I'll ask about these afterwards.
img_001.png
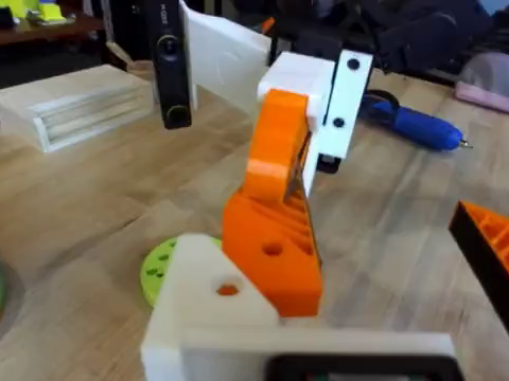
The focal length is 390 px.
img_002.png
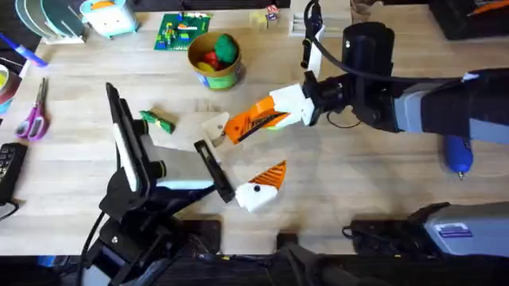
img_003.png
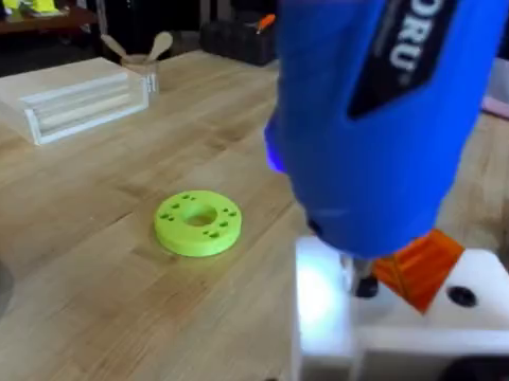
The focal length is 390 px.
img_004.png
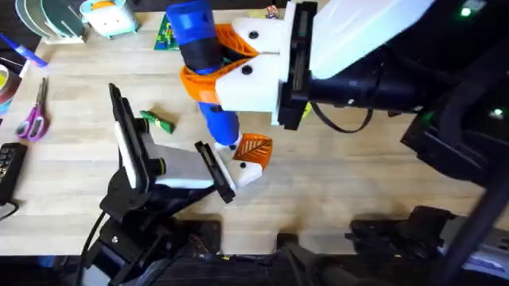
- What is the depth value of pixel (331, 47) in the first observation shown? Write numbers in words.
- nine inches
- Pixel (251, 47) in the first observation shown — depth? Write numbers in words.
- eleven inches
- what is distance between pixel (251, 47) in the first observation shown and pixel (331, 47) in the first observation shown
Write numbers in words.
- three inches
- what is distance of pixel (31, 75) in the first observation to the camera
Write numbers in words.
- one hundred nine inches
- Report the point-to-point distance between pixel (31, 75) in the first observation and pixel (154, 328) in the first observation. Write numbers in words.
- one hundred twenty-five inches
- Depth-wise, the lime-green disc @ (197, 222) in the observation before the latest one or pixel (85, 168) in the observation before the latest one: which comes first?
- the lime-green disc @ (197, 222) in the observation before the latest one
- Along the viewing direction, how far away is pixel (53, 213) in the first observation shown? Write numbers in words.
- eighteen inches
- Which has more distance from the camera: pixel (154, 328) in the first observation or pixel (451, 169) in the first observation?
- pixel (451, 169) in the first observation
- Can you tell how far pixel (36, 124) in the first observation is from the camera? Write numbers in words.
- twenty-one inches
